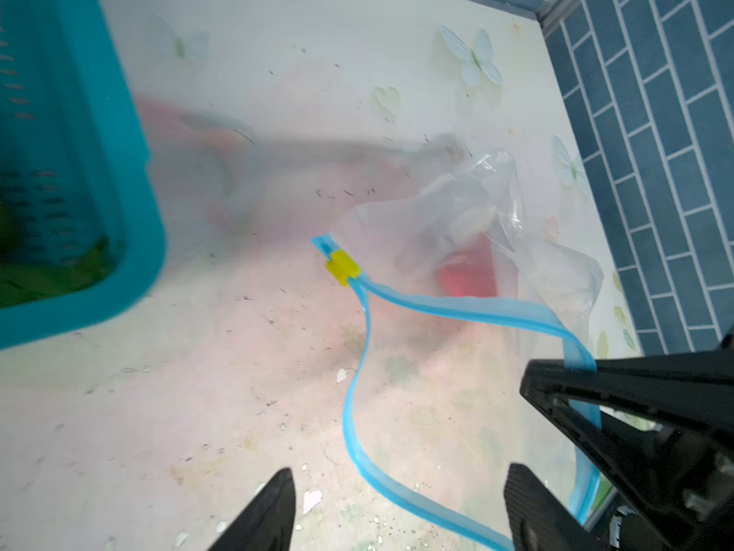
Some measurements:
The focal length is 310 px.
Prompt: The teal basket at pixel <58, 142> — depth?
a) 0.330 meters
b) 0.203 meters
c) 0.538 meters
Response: b) 0.203 meters

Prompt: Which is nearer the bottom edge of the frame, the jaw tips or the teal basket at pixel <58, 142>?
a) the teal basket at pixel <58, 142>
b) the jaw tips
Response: b) the jaw tips

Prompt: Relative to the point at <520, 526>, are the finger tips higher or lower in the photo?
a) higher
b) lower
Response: a) higher

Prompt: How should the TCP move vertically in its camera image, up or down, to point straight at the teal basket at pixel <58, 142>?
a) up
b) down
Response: a) up

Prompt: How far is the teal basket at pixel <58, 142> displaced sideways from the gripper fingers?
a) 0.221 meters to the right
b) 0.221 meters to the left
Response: b) 0.221 meters to the left

